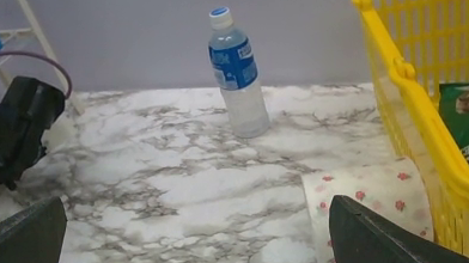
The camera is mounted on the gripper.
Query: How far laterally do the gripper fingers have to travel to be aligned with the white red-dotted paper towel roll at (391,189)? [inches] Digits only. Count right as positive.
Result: 7.3
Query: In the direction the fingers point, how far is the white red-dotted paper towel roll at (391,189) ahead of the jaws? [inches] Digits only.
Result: 7.3
